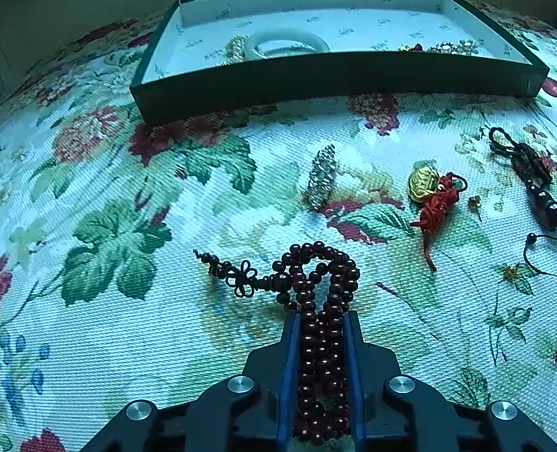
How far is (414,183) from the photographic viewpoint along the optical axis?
0.161 metres

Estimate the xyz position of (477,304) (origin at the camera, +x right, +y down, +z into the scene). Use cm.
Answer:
(8.9, 3.5, 12.8)

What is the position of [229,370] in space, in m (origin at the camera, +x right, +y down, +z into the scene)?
(-0.021, 0.058, 0.125)

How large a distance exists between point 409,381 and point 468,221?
0.111 metres

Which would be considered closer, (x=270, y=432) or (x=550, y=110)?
(x=270, y=432)

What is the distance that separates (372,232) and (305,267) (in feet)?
0.122

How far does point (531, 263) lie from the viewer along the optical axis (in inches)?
5.30

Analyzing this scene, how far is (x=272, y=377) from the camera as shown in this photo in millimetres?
84

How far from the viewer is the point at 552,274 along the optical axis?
12.9cm

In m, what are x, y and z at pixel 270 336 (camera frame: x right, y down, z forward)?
(-0.004, 0.045, 0.131)

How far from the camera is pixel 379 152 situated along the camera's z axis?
7.25 inches

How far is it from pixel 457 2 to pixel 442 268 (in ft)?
1.164

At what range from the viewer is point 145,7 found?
472 millimetres

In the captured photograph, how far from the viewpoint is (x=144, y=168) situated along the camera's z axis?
0.637 ft

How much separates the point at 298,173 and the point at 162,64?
17.8 centimetres

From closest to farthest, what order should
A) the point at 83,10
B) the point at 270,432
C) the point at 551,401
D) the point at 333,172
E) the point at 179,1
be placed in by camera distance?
1. the point at 270,432
2. the point at 551,401
3. the point at 333,172
4. the point at 179,1
5. the point at 83,10

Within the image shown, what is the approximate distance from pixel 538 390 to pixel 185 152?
0.760ft

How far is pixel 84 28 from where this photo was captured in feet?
1.538

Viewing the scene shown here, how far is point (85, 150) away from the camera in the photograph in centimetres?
21.6

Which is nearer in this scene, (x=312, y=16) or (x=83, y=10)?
(x=312, y=16)

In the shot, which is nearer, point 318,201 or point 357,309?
point 357,309

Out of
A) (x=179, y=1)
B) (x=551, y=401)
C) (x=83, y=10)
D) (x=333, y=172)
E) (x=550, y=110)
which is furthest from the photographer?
(x=83, y=10)

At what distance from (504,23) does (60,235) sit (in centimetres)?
64.7
